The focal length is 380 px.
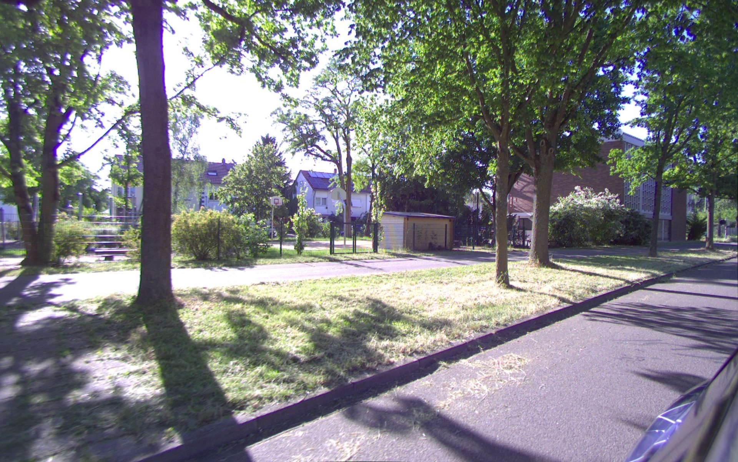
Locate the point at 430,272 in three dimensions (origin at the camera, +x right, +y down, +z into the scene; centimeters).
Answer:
(198, 132, 1136)

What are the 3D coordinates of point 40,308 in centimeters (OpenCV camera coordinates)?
(-543, 131, 640)

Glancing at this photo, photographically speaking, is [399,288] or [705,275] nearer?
[399,288]

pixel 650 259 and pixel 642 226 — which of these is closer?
pixel 650 259

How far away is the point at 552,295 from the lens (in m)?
7.95

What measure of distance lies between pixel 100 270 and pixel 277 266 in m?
4.88

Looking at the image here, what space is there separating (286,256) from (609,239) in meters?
30.8

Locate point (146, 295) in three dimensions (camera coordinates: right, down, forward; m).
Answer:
(-3.48, 1.06, 6.11)

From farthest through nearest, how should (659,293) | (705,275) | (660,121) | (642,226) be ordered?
(642,226) → (660,121) → (705,275) → (659,293)

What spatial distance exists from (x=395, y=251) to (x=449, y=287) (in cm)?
1025

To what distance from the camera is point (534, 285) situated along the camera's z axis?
9.32 meters

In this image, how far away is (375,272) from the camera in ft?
36.3

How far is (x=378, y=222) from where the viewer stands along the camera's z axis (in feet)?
65.2

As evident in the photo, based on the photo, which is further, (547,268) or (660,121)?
(660,121)

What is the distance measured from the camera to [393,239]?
21.7 metres

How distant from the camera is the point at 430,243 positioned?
2095 centimetres

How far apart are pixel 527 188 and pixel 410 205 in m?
15.2

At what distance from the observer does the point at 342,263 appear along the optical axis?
549 inches

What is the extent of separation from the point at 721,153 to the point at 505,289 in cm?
3051

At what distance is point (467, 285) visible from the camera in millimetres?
9288

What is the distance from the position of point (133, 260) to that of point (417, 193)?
93.6ft

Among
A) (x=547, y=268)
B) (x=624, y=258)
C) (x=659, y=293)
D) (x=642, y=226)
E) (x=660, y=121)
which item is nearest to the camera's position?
(x=659, y=293)

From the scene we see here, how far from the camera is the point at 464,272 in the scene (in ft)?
37.5
